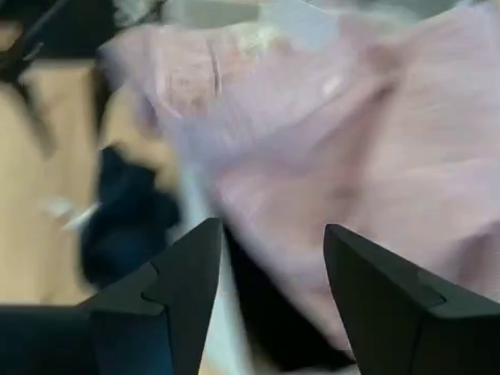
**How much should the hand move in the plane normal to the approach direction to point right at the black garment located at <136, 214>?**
left: 13.8cm / down: 12.3cm

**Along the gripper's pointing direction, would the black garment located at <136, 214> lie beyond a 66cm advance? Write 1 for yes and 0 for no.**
0

